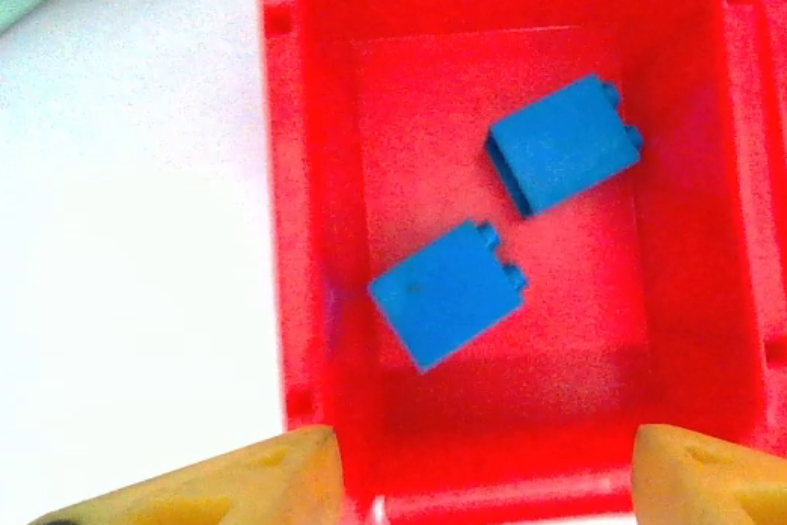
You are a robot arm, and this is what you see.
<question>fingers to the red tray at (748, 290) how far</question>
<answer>8.2 cm</answer>
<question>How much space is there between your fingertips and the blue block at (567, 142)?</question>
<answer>11.4 cm</answer>
